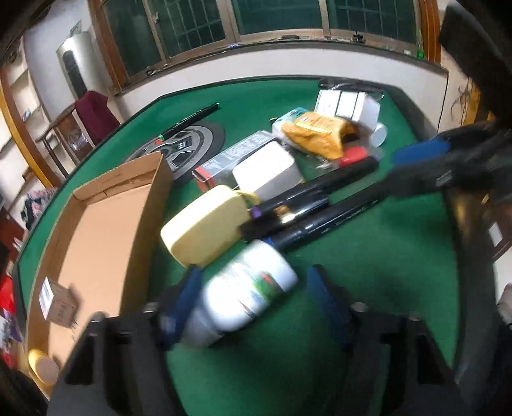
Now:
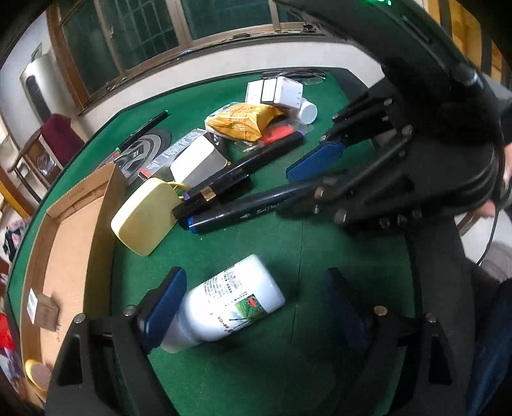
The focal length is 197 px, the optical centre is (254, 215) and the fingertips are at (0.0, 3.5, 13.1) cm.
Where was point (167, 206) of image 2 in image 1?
[234, 221]
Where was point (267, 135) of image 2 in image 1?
[344, 154]
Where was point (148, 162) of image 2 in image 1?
[199, 158]
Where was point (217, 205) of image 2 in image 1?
[292, 228]
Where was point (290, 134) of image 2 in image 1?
[366, 157]
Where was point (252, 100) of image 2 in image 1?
[323, 111]
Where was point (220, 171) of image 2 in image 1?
[295, 188]
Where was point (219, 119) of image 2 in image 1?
[296, 127]
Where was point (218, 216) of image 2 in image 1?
[293, 241]
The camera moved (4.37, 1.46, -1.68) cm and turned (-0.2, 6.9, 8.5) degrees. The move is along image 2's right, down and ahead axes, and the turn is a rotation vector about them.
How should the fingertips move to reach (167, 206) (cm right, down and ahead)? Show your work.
Match in image 1: (234, 221)
Lens distortion: too large to triangulate
Estimated depth ≈ 15.6 cm
Right of the camera ≈ -7.4 cm
Down from the camera ≈ -0.8 cm
Offset = (right, down, depth) - fingertips = (-7.4, -0.8, 15.6) - (0.0, 3.5, 13.1) = (-7.4, -4.3, 2.5) cm
If I closed now, would that point be between the fingertips? no
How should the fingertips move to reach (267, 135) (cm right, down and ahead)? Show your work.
Match in image 1: (344, 154)
Lens distortion: too large to triangulate
Estimated depth ≈ 20.8 cm
Right of the camera ≈ 1.4 cm
Down from the camera ≈ -9.1 cm
Offset = (right, down, depth) - fingertips = (1.4, -9.1, 20.8) - (0.0, 3.5, 13.1) = (1.4, -12.6, 7.7) cm
If I closed now, would that point be between the fingertips? no
